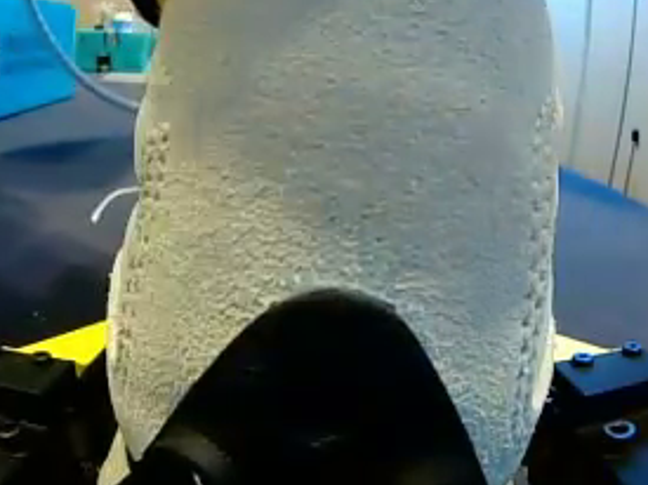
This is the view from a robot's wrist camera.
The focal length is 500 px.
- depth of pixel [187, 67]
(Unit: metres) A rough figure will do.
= 0.06
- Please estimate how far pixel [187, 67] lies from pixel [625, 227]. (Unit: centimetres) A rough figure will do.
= 37
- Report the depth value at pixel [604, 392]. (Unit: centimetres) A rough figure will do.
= 8
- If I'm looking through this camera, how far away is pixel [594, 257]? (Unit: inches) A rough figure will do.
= 11
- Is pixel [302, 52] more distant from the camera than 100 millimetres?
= no
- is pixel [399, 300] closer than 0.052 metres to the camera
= no
